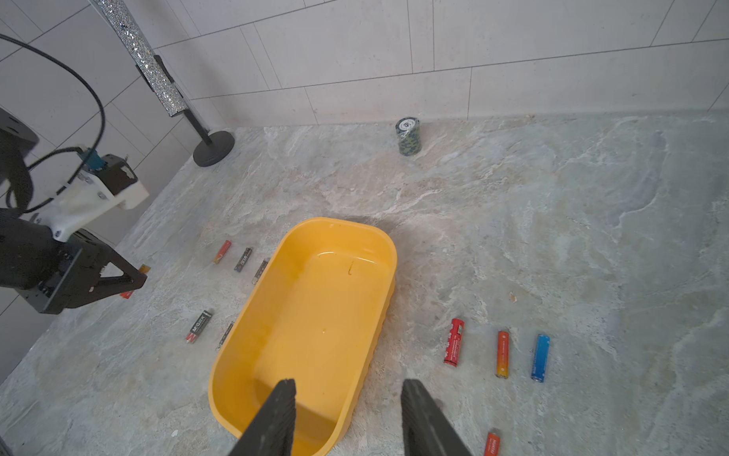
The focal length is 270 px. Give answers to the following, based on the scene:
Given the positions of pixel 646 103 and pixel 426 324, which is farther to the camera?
pixel 646 103

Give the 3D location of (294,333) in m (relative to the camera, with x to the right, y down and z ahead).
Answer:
(-0.097, 0.136, 0.354)

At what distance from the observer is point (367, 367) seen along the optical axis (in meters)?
0.295

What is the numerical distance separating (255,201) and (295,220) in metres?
0.127

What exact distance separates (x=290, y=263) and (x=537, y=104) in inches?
18.84

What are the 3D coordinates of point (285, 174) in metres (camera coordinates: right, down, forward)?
(-0.173, -0.106, 0.571)

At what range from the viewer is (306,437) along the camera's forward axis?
284 millimetres

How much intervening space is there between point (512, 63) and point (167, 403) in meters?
0.702

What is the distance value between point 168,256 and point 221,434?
1.197 feet

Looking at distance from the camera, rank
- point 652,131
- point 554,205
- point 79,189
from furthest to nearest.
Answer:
point 652,131 > point 554,205 > point 79,189

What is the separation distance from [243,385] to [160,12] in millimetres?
744

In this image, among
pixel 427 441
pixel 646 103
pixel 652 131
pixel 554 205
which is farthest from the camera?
pixel 646 103

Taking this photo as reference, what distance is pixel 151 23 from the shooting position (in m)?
0.603

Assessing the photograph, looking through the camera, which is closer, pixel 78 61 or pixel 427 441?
pixel 427 441

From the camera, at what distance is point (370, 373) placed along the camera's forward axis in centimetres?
30.9

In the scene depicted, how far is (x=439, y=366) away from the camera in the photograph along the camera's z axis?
0.298 metres

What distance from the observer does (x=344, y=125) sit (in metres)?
0.606

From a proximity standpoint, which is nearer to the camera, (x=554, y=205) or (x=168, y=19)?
(x=554, y=205)

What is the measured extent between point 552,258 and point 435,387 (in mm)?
201

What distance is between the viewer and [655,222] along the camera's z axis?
0.330 m

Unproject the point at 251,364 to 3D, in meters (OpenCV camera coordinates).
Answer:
(-0.149, 0.167, 0.334)

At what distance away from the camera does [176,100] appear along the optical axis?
22.73 inches

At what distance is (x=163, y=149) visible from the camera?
732mm
